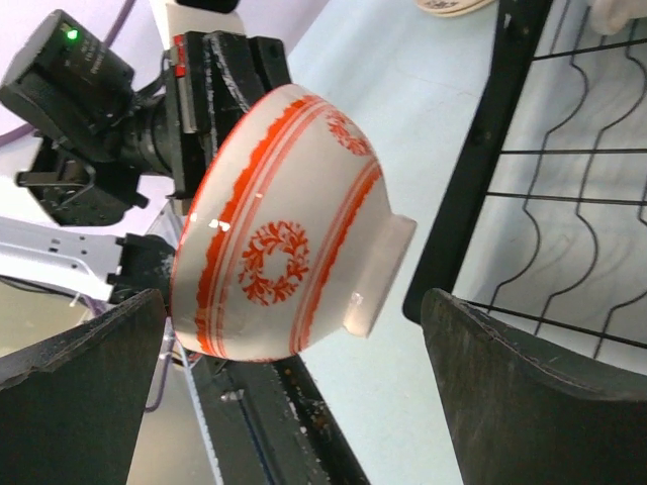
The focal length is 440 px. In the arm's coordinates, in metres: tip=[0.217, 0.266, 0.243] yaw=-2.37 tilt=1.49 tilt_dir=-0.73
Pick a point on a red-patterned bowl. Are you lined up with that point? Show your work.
Red-patterned bowl: at (294, 243)
Where the gripper would land, going straight down: (291, 295)
Error right in the picture ≈ 0.013 m
Error up in the picture ≈ 0.010 m
Picture right, in the arm's axes = (cos(yaw), sin(yaw)) = (cos(-2.37), sin(-2.37)) = (-0.717, -0.697)
Picture up, in the arm's axes = (-sin(yaw), cos(yaw)) = (0.697, -0.717)
Move = error right × picture right + error up × picture up = 0.013 × (-0.717, -0.697) + 0.010 × (0.697, -0.717) = (-0.002, -0.016) m
New position = tip + move = (0.217, 0.266) + (-0.002, -0.016) = (0.215, 0.250) m
Distance to move = √((-0.002)² + (-0.016)²) = 0.016 m
Lined up (within 0.02 m)? 0.016 < 0.02, so yes
